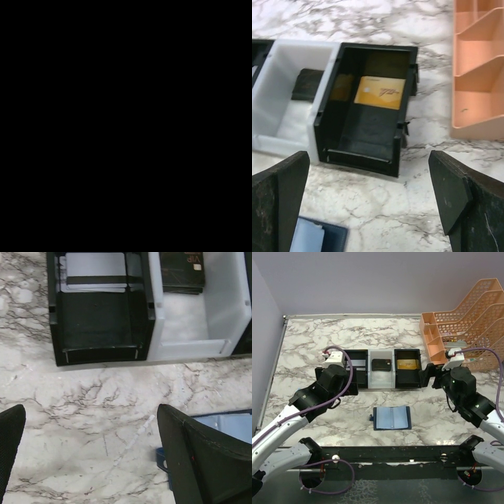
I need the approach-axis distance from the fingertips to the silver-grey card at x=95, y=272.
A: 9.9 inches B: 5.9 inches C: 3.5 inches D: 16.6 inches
A

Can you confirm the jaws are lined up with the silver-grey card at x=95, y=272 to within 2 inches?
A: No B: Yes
B

